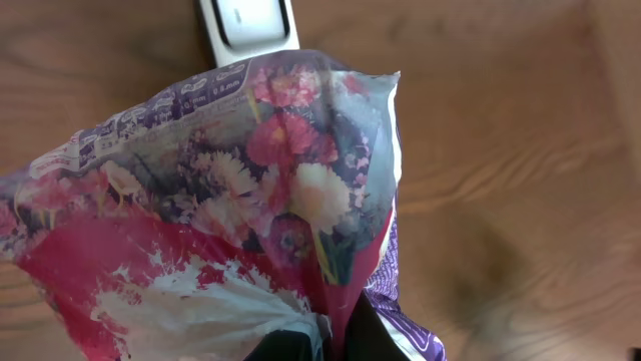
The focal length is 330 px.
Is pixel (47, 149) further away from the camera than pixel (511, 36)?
No
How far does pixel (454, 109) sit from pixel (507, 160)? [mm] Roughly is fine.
It's about 129 millimeters.
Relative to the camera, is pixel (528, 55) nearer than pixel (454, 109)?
No
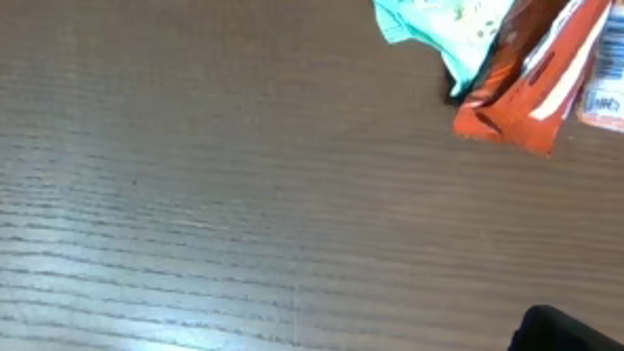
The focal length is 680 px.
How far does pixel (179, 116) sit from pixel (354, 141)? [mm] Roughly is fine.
It's about 73 millimeters.
